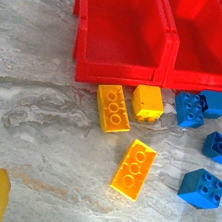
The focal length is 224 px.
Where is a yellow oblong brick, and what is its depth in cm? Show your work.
Pixel: (133, 169)
Endpoints: (121, 194), (147, 145)
Span in pixels = √((147 - 121)² + (194 - 145)²) = 55 px
True span ≈ 6.5 cm
Depth = focal length · true span / span in pixels = 224 · 6.5 / 55 = 26.5 cm
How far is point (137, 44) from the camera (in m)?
0.370
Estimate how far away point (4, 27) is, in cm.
31.7
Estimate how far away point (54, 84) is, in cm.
29.7
